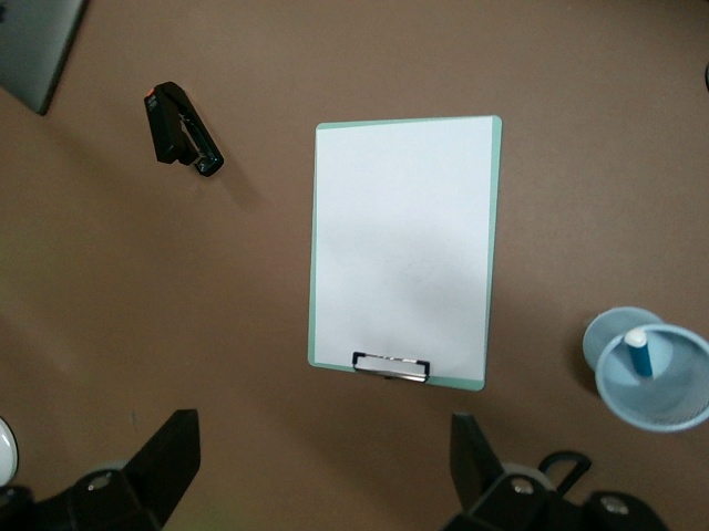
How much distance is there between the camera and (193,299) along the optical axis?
0.619 metres

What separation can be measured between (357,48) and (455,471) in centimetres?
50.3

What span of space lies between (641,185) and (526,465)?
1.063 ft

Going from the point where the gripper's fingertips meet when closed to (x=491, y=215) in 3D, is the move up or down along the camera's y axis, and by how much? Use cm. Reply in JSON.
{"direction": "up", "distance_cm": 11.8}

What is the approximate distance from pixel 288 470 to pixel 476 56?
570mm

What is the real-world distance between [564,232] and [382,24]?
31.9cm

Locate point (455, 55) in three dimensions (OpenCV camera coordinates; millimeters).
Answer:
(111, -238, 479)

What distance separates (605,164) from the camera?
43.6cm

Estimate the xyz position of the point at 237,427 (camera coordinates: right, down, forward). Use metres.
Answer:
(-0.170, 0.228, 0.607)

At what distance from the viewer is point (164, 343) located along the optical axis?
642mm

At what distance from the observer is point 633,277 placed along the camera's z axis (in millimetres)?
433

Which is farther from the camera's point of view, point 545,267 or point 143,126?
point 143,126

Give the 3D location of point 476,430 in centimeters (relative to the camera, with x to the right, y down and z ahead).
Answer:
(3.7, 5.1, 13.3)

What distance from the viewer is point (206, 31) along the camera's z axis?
58.5cm

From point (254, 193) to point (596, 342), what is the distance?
438 millimetres

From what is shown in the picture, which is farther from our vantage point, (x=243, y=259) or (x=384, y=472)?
(x=243, y=259)

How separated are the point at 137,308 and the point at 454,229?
49.0cm

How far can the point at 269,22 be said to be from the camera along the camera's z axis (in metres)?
0.553

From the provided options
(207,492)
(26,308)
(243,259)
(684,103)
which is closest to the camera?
(684,103)

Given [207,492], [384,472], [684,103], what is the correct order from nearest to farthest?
[684,103] < [384,472] < [207,492]

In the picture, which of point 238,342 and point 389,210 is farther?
point 238,342

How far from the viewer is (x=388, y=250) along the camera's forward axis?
51.6 cm

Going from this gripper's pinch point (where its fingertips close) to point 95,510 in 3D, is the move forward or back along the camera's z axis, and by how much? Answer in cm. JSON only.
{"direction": "back", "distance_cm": 6.8}

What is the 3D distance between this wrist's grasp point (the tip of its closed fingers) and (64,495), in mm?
85

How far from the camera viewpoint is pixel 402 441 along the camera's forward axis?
526 millimetres

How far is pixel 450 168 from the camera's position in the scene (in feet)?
1.596

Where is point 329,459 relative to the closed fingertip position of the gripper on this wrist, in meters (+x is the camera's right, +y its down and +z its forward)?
(-0.025, 0.193, 0.397)
